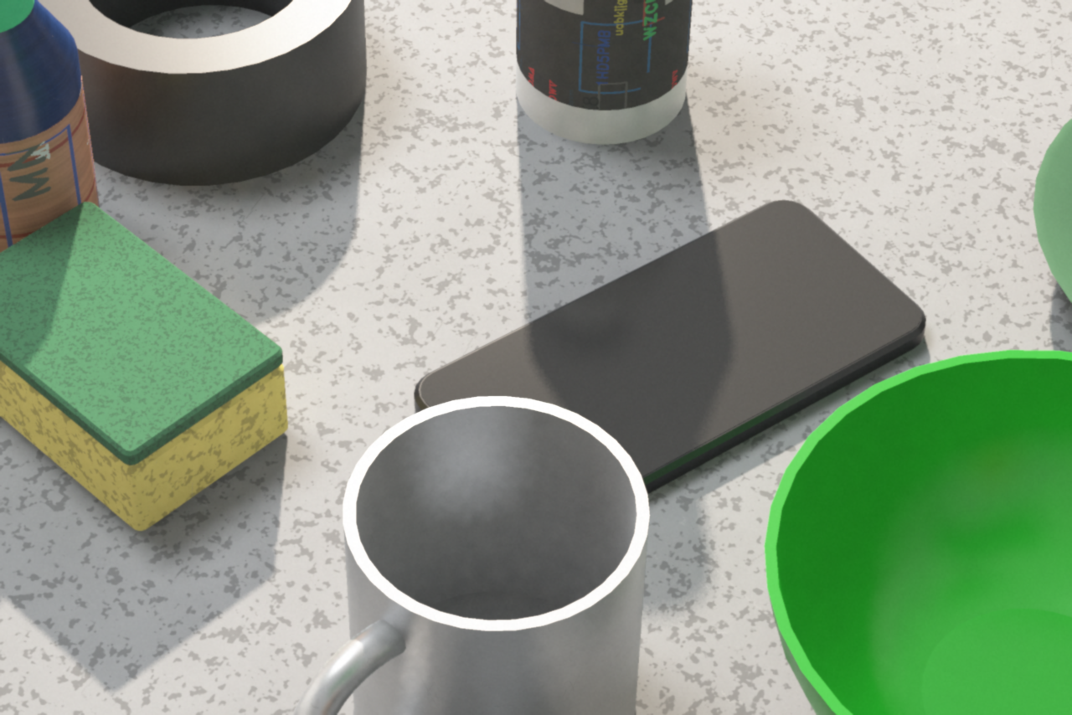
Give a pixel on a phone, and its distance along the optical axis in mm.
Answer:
(702,342), 822 mm

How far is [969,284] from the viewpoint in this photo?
85.3cm

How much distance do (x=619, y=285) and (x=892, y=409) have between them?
0.407 ft

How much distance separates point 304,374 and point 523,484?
0.121m

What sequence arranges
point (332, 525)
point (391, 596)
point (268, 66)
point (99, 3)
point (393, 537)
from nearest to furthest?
point (391, 596), point (393, 537), point (332, 525), point (268, 66), point (99, 3)

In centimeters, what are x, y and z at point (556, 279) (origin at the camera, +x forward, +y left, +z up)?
(85.2, -0.6, 2.5)

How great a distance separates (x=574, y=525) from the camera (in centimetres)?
72.8

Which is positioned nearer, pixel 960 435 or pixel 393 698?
pixel 393 698

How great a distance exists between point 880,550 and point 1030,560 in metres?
0.046

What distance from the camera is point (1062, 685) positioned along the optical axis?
0.741 m

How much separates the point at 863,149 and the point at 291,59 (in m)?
0.193

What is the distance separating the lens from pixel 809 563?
2.395ft

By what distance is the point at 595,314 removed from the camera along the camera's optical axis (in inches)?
32.67

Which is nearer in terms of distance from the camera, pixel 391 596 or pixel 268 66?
pixel 391 596

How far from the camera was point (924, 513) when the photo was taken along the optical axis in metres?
0.760

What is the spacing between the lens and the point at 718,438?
796mm

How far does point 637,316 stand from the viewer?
0.829 meters

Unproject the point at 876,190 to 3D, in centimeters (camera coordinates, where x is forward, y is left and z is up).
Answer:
(88.2, -11.1, 5.5)
